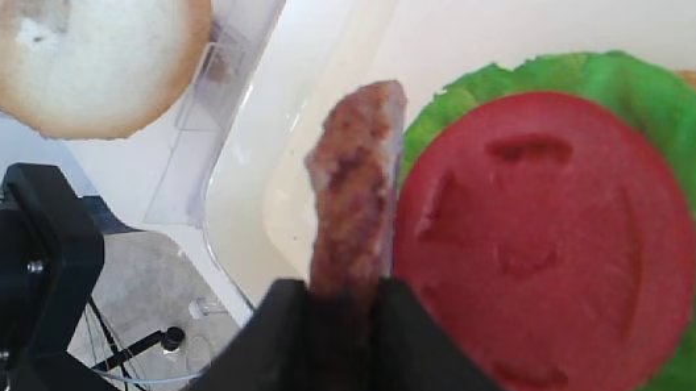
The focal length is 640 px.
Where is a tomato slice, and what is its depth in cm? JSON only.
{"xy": [549, 236], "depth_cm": 16.0}
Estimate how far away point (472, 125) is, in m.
0.176
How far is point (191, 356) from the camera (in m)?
2.017
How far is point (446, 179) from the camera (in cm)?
18.2
